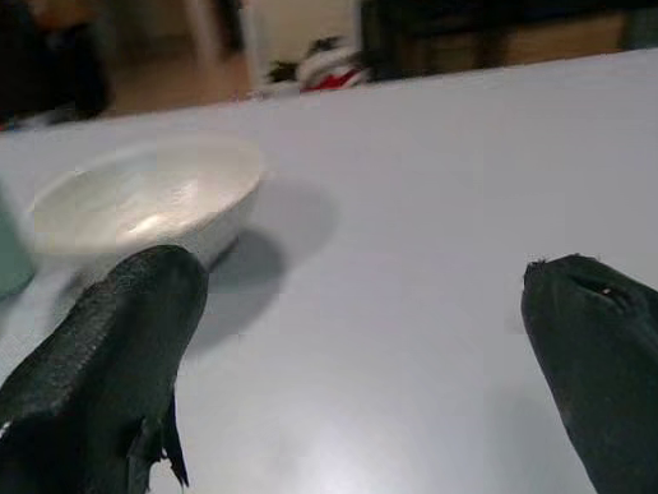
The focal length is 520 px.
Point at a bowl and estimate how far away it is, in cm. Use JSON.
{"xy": [148, 202], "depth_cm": 39.6}
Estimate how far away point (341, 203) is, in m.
0.40
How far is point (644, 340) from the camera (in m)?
0.07
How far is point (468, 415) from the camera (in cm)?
22.2
